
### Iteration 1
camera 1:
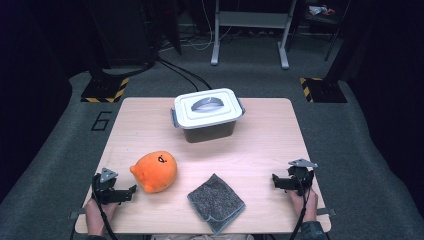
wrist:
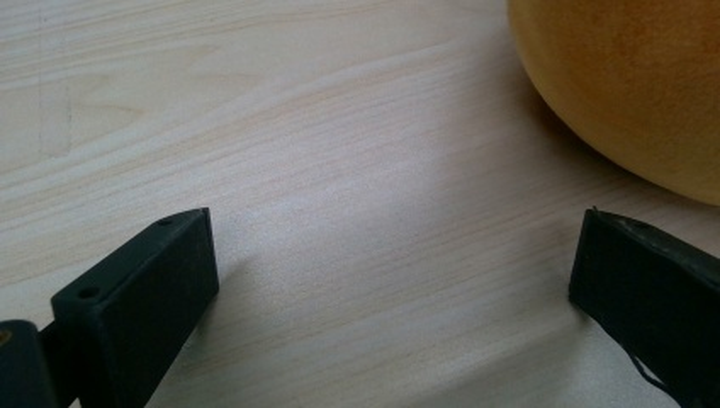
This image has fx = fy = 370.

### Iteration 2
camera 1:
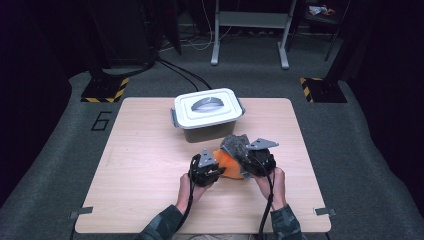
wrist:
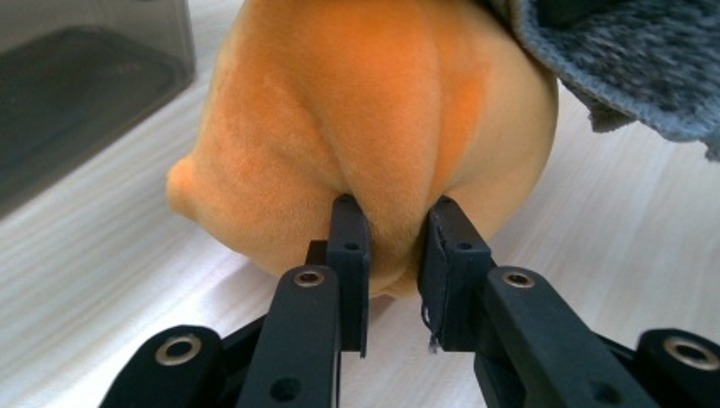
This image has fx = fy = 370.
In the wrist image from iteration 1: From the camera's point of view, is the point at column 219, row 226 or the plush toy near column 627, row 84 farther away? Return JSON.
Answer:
{"answer": "point at column 219, row 226"}
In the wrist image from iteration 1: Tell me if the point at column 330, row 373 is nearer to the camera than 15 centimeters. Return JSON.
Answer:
{"answer": true}
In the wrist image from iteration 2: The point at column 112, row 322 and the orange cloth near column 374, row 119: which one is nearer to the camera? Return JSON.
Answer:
{"answer": "orange cloth near column 374, row 119"}
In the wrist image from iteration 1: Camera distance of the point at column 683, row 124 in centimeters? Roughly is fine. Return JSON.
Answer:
{"answer_cm": 7}
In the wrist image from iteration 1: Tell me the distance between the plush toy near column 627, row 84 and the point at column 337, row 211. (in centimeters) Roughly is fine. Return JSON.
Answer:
{"answer_cm": 7}
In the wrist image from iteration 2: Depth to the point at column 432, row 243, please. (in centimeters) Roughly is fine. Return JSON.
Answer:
{"answer_cm": 9}
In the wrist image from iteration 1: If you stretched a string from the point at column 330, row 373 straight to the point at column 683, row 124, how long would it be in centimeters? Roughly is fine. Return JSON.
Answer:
{"answer_cm": 9}
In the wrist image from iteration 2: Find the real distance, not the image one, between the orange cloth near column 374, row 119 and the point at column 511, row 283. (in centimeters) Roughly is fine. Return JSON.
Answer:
{"answer_cm": 4}
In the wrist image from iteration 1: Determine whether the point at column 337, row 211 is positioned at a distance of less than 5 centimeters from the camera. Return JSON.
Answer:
{"answer": false}
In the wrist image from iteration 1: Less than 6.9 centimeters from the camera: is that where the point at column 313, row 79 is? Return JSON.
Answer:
{"answer": false}
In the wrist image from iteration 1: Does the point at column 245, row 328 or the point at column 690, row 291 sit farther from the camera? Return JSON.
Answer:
{"answer": "point at column 245, row 328"}
